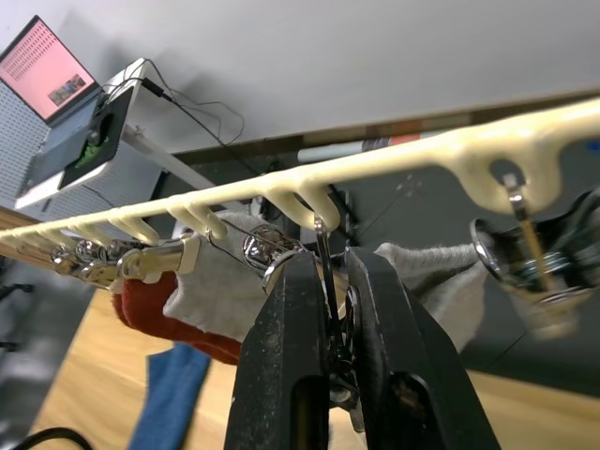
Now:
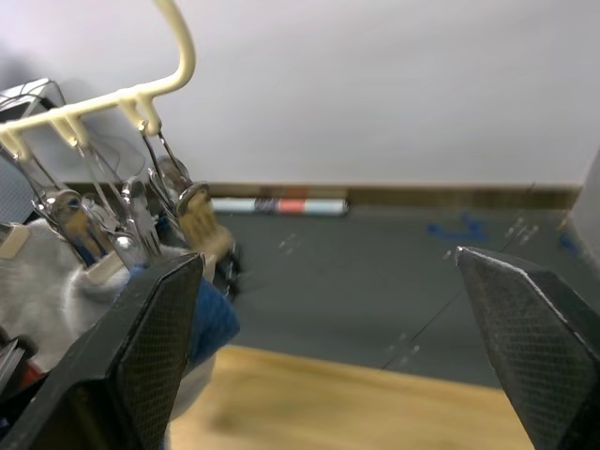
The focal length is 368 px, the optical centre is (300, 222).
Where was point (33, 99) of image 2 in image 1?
[135, 83]
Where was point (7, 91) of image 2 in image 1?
[113, 79]
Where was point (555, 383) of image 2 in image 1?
on the gripper
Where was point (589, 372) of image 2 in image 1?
on the gripper
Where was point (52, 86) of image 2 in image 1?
[148, 65]
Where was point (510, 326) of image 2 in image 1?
on the gripper
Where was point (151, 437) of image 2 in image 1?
on the gripper
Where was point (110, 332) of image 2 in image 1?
on the gripper
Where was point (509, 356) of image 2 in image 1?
on the gripper
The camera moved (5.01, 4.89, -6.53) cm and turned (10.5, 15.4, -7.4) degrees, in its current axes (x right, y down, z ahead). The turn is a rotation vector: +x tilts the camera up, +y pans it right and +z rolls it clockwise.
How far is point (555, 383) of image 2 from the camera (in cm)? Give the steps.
In image 1: it moves with the camera, so can't triangulate
Estimated depth ≈ 6.6 cm
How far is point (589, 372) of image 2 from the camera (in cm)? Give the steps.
In image 1: it moves with the camera, so can't triangulate
Estimated depth ≈ 5.9 cm
